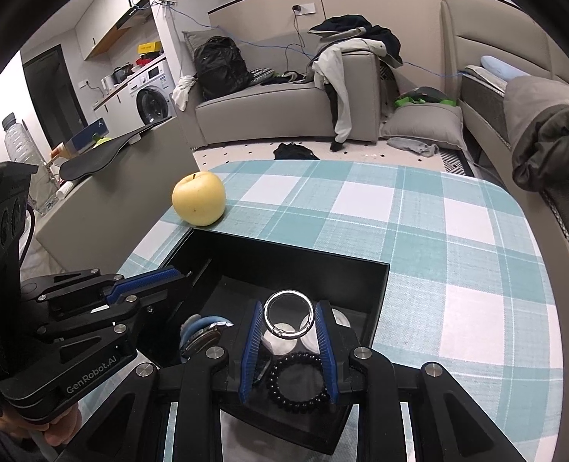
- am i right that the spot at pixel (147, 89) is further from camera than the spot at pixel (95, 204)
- Yes.
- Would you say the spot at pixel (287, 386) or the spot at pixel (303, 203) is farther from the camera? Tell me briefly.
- The spot at pixel (303, 203), I'd say.
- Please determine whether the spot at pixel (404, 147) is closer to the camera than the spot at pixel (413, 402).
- No.
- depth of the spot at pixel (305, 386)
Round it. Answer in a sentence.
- It's roughly 15 cm from the lens.
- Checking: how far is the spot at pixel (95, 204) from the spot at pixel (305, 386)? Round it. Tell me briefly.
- Roughly 39 cm.
